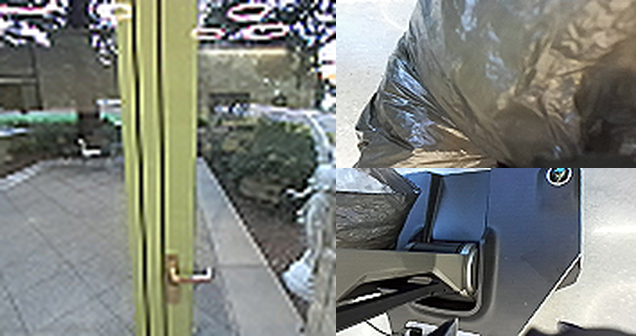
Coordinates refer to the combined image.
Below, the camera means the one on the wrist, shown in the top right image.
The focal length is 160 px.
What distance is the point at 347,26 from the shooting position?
52.4cm

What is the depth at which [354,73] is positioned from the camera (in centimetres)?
49.5

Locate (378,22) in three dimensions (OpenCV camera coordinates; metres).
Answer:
(-0.364, -0.208, 0.545)

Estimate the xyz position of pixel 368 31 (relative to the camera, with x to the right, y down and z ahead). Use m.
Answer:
(-0.386, -0.174, 0.535)

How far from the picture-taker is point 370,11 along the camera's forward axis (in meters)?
0.55

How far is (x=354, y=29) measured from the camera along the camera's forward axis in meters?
0.53

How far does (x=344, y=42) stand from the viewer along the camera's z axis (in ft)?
1.68

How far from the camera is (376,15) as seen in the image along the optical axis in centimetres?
54.9

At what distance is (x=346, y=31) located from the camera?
52.0 cm

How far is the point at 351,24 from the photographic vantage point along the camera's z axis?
527 millimetres

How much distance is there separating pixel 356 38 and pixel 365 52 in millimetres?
57

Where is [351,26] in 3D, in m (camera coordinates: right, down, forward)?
(-0.439, -0.189, 0.526)

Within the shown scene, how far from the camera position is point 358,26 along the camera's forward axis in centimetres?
53.1
